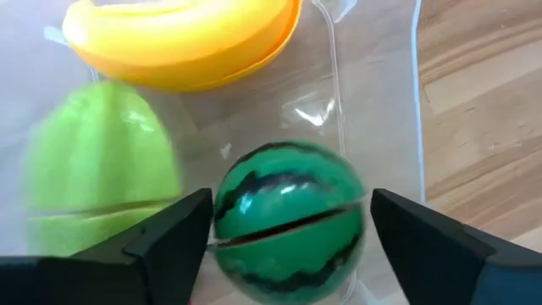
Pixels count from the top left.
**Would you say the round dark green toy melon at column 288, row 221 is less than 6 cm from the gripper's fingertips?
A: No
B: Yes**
B

